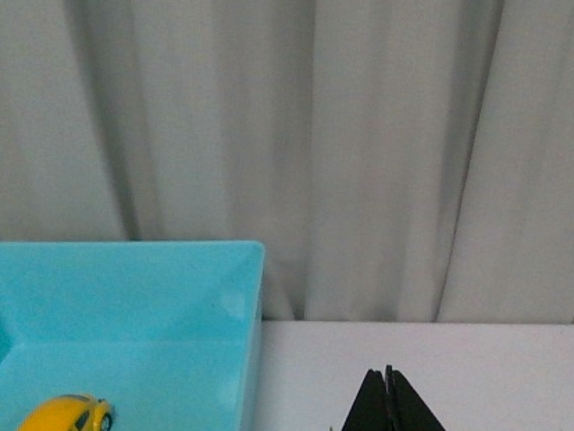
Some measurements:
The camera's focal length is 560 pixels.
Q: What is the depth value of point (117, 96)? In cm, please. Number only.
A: 44.5
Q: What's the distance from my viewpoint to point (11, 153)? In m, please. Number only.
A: 0.463
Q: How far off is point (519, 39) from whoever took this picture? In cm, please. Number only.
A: 38.0
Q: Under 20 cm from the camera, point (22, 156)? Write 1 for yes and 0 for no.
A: 0
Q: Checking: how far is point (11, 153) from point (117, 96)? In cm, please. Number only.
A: 10.1
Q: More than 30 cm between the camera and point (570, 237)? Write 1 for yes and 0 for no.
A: 1
